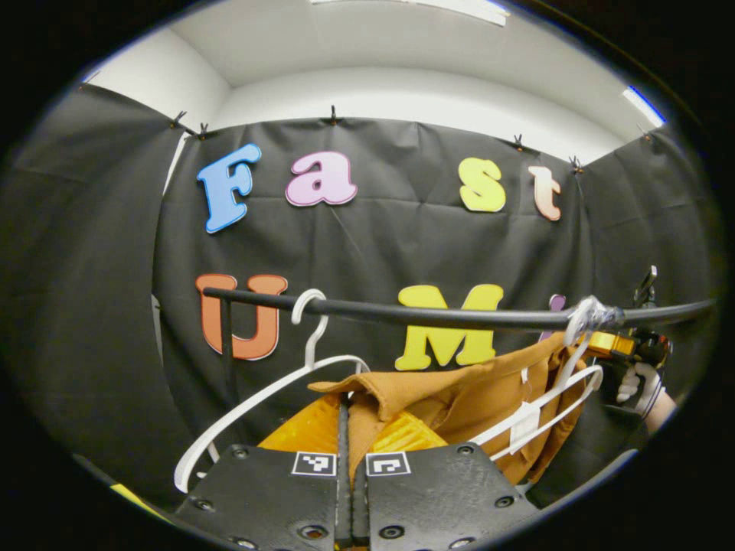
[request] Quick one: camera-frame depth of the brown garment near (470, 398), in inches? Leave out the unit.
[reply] 6.0
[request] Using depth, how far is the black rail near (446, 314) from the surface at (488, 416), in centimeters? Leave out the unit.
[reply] 10.7
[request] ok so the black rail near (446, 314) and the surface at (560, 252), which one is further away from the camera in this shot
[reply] surface at (560, 252)
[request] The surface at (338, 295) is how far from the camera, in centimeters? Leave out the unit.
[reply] 68.1
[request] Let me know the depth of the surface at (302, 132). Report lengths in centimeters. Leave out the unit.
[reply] 72.5
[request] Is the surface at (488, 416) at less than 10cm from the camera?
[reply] No.
